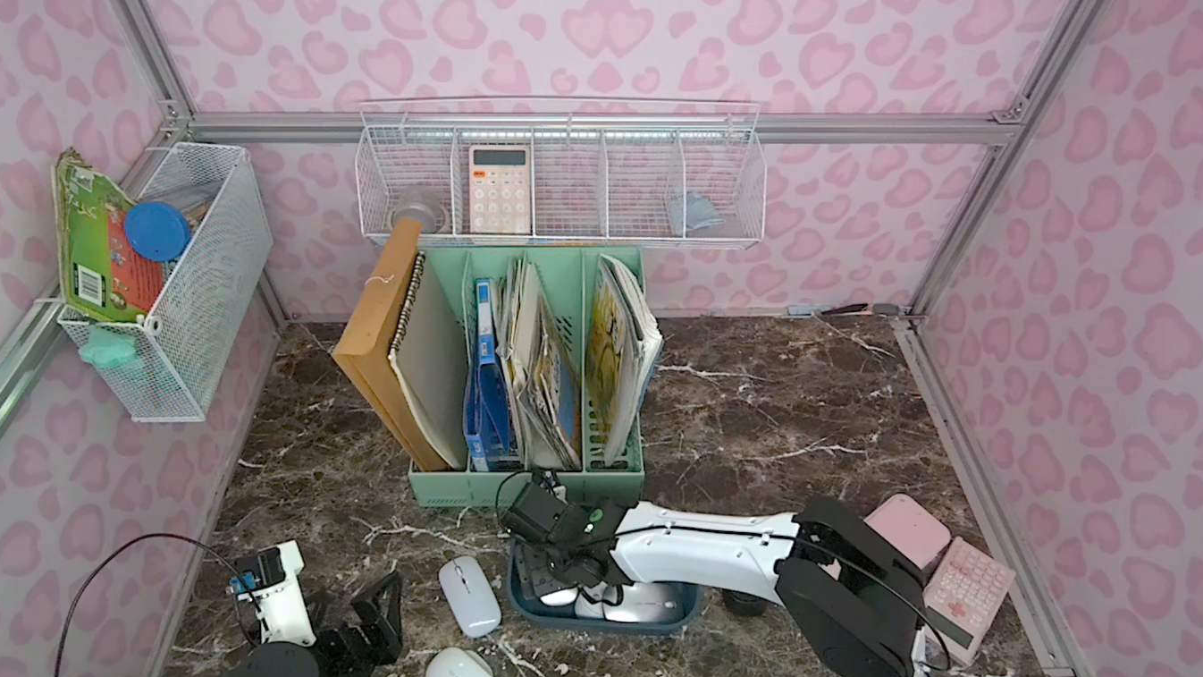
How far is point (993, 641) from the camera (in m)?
0.857
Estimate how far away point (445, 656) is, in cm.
84.7
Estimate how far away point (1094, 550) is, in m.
0.876
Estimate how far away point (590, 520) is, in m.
0.676
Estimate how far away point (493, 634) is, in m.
0.868
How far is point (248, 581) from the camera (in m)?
0.565
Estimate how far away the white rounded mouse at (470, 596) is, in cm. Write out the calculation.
Opposite edges: (449, 555), (490, 637)
Real size ≈ 12.1 cm
Apparent size = √((490 − 449)² + (637 − 555)²) = 92 px
Focal length ≈ 670 px
Depth = focal length × real size ÷ apparent size = 670 × 12.1 ÷ 92 = 88.1 cm
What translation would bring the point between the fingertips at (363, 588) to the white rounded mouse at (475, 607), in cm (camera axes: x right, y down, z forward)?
9.1, 8.7, 18.8
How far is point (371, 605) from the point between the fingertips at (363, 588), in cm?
10.4
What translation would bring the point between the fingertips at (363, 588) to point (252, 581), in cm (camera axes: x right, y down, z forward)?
-5.7, -4.5, -12.2
